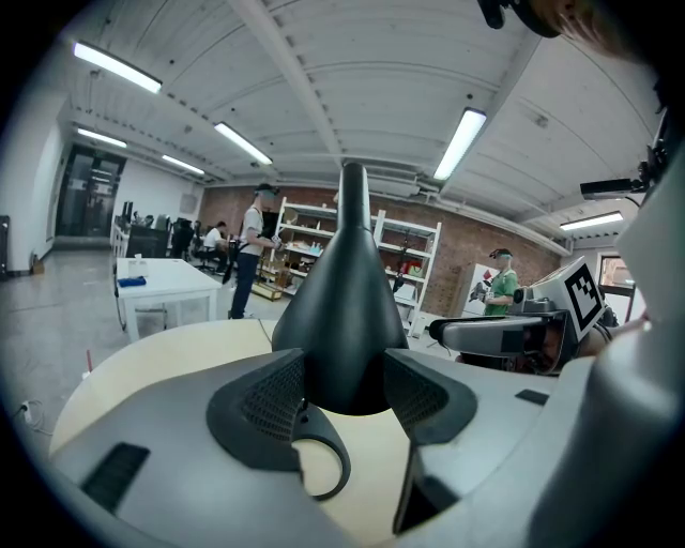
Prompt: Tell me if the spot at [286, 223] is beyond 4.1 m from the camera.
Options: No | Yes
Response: No

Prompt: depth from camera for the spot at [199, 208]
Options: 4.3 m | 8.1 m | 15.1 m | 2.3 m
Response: 4.3 m

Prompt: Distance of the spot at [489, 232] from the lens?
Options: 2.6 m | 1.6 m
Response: 2.6 m

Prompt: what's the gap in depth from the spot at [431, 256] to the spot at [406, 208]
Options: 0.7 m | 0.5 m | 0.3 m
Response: 0.7 m

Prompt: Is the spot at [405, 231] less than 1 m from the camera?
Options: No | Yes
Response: No

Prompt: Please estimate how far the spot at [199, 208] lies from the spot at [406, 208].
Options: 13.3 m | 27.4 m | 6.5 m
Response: 6.5 m

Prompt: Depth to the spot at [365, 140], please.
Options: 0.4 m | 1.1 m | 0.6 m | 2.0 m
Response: 2.0 m

